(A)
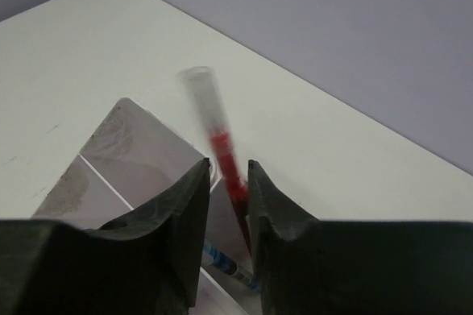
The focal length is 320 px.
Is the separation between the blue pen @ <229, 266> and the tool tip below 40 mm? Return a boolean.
false

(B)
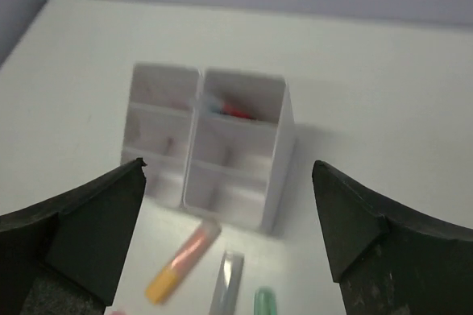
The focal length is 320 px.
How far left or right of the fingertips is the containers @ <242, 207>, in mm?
8 to the right

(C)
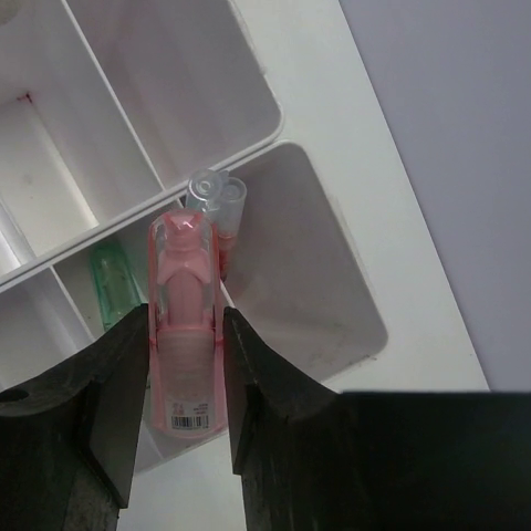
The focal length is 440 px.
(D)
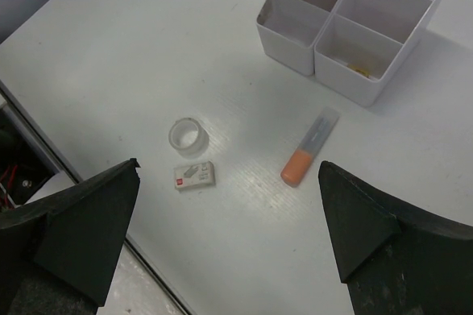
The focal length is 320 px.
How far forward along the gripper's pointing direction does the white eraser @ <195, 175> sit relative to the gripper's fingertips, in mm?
148

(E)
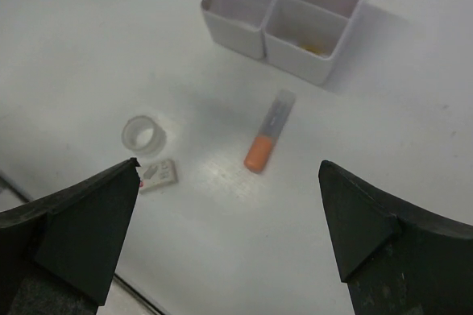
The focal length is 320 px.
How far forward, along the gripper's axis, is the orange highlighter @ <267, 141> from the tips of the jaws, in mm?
169

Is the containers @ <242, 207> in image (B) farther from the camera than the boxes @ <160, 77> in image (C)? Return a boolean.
true

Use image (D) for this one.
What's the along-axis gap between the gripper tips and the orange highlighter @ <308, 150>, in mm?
167

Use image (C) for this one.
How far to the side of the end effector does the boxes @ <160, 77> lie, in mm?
15 to the left

